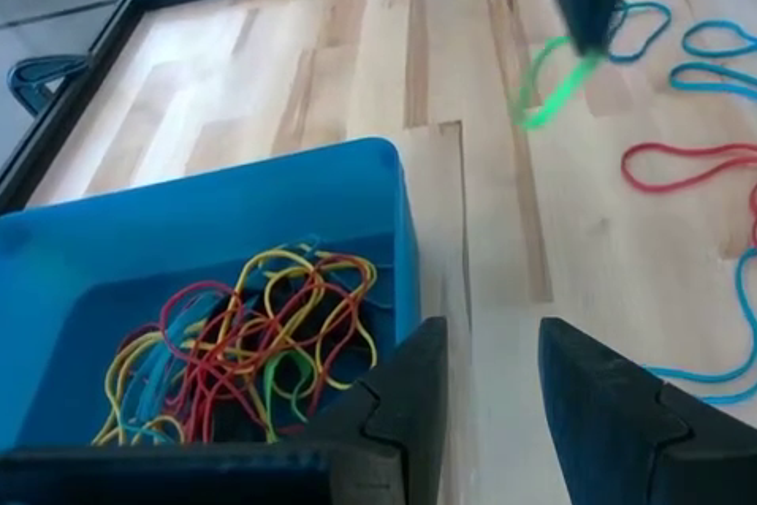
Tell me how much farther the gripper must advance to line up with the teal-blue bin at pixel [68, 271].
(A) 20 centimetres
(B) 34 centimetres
A
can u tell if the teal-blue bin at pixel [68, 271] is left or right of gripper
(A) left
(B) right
A
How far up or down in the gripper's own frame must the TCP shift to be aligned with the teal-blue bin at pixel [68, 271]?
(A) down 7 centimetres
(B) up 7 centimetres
A
